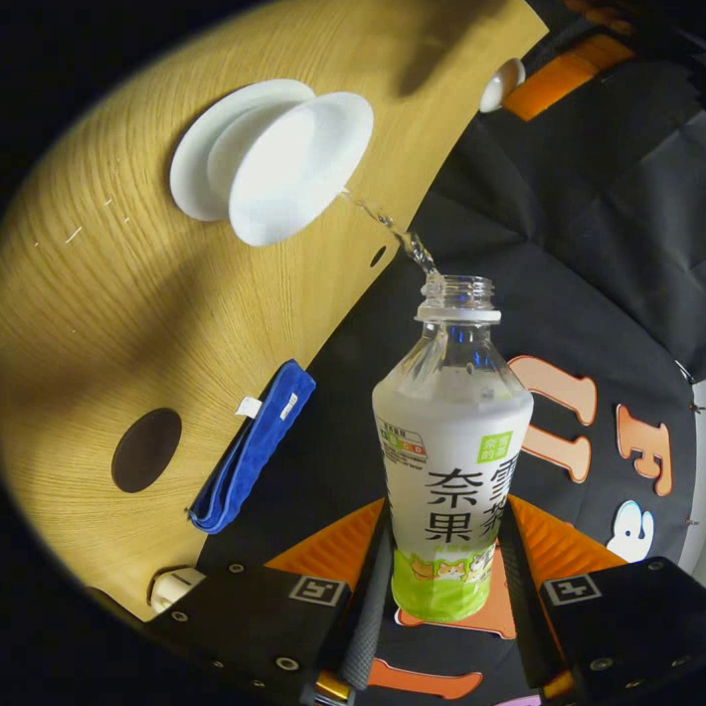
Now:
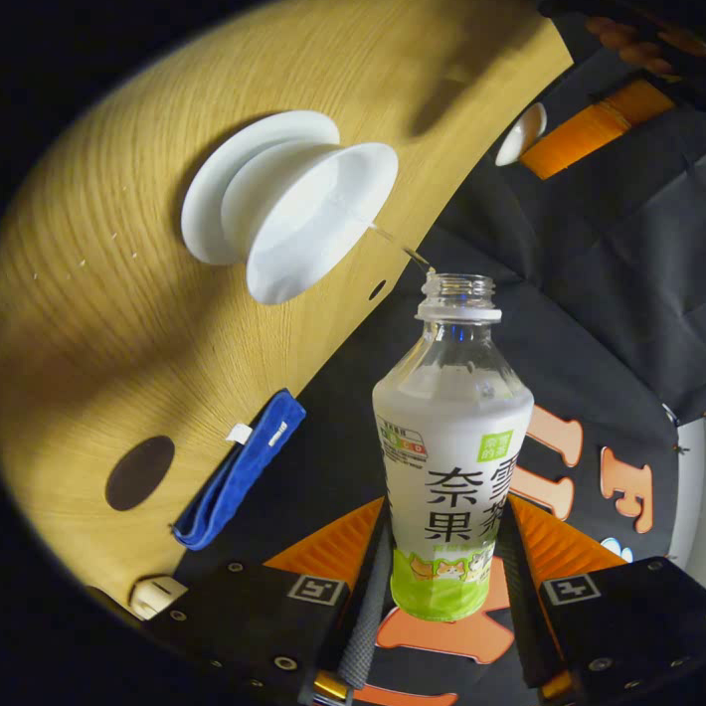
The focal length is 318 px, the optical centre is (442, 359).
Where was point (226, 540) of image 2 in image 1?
[246, 520]
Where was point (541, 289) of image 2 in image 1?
[544, 247]
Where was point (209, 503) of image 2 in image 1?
[224, 483]
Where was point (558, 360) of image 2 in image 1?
[566, 317]
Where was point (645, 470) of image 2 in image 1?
[662, 429]
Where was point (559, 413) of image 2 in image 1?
[571, 370]
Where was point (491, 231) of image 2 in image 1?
[488, 192]
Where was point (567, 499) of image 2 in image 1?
[584, 459]
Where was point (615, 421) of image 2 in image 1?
[628, 378]
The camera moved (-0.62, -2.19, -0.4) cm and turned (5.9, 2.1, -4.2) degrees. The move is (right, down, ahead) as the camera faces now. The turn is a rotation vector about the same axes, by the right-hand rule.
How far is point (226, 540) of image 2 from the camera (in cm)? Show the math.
In image 1: (246, 520)
Lens distortion: too large to triangulate
Estimated depth ≈ 34.9 cm
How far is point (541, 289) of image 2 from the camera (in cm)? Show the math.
In image 1: (544, 247)
Lens distortion: too large to triangulate
Estimated depth ≈ 87.5 cm
